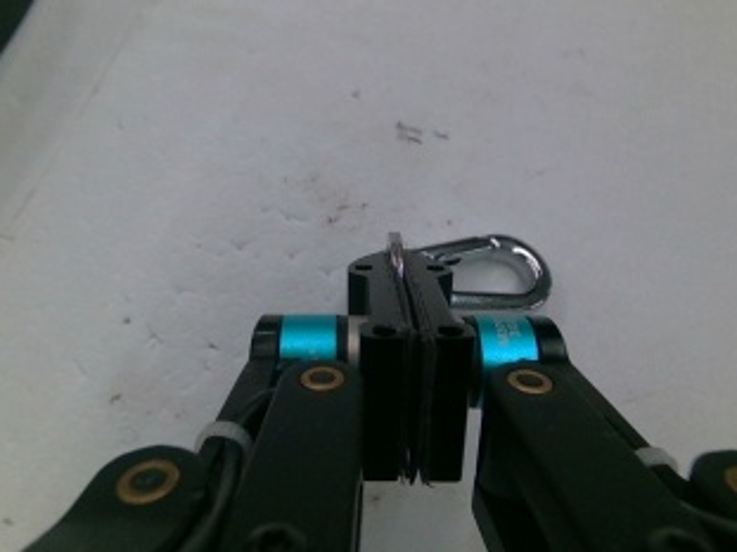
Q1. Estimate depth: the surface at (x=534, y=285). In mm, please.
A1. 137

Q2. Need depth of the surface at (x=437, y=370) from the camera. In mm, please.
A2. 79

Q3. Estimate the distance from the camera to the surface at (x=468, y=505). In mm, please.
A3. 122

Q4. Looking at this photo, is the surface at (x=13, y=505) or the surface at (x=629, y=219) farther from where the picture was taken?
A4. surface at (x=629, y=219)

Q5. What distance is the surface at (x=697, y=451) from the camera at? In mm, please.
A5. 126

